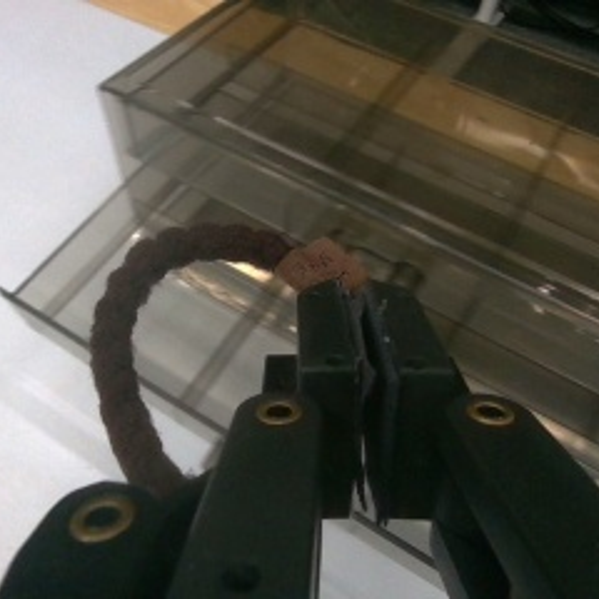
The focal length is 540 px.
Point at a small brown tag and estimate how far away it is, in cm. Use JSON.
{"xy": [315, 263], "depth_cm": 9.5}
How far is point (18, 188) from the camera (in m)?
0.305
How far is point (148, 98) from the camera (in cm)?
19.7
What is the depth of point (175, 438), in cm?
23.3
